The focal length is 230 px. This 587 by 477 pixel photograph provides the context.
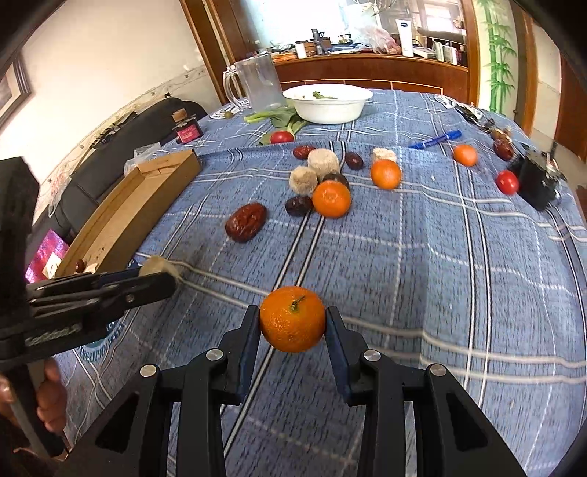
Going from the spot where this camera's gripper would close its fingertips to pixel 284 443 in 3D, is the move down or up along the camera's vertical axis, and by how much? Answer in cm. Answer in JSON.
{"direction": "down", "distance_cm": 7.7}

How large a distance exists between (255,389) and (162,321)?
0.354 feet

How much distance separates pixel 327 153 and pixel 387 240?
11.4 cm

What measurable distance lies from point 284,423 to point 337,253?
12.9 cm

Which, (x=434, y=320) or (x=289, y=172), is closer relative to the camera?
(x=434, y=320)

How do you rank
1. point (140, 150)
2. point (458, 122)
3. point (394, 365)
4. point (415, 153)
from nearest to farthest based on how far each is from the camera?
point (394, 365), point (415, 153), point (458, 122), point (140, 150)

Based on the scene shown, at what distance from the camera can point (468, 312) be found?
4.60 inches

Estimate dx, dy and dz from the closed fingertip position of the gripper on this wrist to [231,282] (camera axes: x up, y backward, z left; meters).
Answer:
(0.012, -0.054, 0.050)

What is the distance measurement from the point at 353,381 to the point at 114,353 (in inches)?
8.94

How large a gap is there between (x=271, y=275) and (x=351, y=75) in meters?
0.918

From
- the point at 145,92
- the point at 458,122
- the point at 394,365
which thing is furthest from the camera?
the point at 145,92

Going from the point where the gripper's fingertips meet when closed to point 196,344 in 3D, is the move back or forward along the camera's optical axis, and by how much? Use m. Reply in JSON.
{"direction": "forward", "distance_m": 0.025}

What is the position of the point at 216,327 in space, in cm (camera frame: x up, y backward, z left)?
(-5.7, -16.1, 5.7)

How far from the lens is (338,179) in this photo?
203mm

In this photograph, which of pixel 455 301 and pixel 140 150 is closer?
pixel 455 301

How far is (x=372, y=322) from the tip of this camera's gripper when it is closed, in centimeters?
5.4

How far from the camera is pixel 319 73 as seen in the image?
2.411 feet

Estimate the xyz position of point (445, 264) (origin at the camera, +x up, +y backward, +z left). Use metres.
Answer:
(-0.009, -0.143, -0.120)

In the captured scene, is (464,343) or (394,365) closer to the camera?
(394,365)

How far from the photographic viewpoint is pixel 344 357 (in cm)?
7.8

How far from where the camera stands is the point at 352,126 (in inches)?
12.14

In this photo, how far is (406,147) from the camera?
0.221 metres

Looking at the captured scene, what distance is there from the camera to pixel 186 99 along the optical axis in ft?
3.976

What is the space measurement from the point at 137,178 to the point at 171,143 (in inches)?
6.62

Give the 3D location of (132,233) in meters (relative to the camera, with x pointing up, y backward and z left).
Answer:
(0.025, -0.238, 0.202)

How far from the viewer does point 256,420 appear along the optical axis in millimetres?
111

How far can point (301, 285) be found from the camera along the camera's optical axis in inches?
6.56
